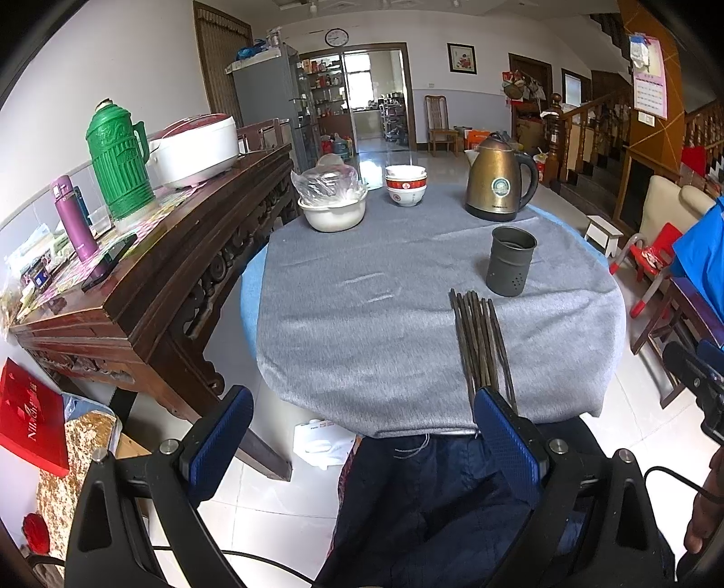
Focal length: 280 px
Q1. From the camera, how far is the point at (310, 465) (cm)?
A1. 85 cm

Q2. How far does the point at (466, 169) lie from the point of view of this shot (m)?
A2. 3.17 m

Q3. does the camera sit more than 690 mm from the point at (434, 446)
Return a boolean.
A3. false

